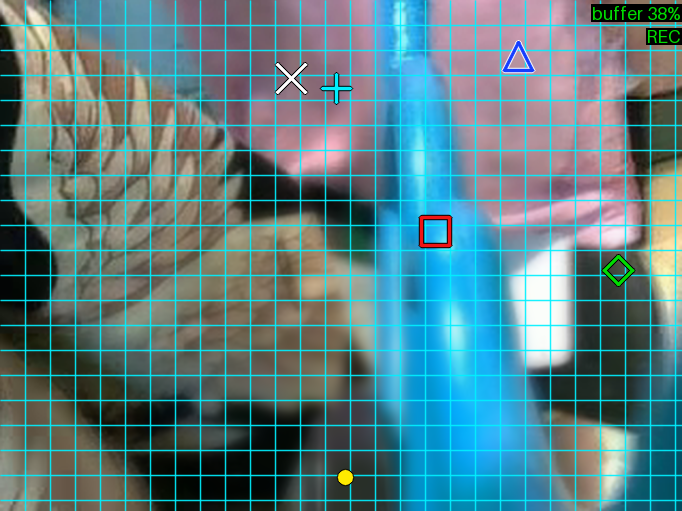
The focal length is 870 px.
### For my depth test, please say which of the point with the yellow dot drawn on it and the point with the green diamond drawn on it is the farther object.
The point with the green diamond drawn on it.

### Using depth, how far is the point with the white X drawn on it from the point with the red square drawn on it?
Somewhere around 49.1 centimetres.

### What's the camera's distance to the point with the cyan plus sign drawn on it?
Its depth is about 52.9 centimetres.

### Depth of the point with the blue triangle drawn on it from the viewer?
That's 48.9 centimetres.

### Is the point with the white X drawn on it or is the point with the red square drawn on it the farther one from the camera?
The point with the white X drawn on it sits farther back.

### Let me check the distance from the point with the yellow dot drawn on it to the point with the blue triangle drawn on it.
The distance is about 44.3 centimetres.

